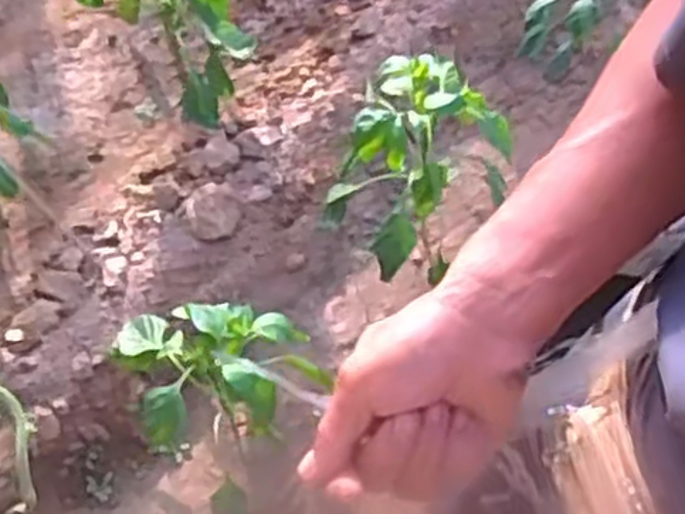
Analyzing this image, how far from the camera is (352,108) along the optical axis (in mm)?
1725

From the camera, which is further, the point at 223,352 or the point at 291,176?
the point at 291,176

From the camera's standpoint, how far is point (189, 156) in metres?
1.756

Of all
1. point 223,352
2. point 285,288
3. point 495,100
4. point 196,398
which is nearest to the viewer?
point 223,352

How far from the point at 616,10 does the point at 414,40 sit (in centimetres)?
42.2

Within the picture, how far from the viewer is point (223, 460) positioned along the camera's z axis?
152.6 cm

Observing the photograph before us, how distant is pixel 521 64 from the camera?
1834mm

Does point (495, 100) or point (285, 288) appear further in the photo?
point (495, 100)

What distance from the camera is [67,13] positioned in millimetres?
2009

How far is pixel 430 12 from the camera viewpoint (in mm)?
1835

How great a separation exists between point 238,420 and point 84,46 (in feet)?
3.013

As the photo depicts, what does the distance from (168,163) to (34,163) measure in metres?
0.277

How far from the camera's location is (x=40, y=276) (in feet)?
5.450

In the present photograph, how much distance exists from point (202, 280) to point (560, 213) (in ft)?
3.865

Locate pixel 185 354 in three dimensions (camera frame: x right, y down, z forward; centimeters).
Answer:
(-22.1, 13.7, 134.5)

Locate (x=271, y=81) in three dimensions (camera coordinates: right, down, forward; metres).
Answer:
(-0.137, -0.340, 1.853)

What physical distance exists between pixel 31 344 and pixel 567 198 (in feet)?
4.124

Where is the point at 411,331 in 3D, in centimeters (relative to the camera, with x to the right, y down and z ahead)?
(3.6, 3.8, 49.1)

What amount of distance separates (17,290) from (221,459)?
47.7 centimetres

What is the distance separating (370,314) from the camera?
5.518ft

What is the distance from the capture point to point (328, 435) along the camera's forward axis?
0.502m

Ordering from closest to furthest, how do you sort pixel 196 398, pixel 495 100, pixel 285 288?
1. pixel 196 398
2. pixel 285 288
3. pixel 495 100

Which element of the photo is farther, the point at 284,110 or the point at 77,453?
the point at 284,110
